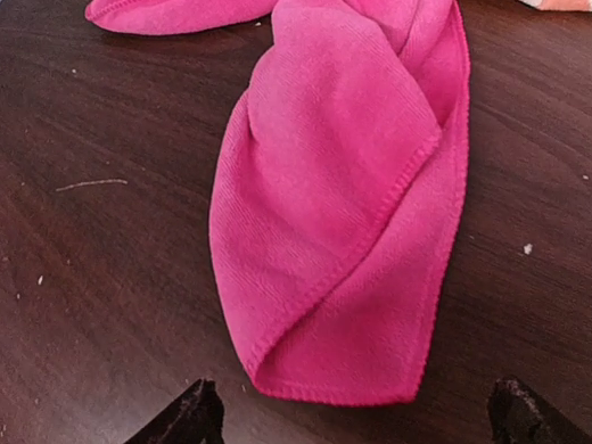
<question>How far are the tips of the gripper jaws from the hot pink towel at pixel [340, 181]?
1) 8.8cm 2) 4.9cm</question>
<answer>1)</answer>
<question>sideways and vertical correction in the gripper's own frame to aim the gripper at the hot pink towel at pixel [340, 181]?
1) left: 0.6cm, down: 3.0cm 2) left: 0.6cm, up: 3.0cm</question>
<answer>2)</answer>
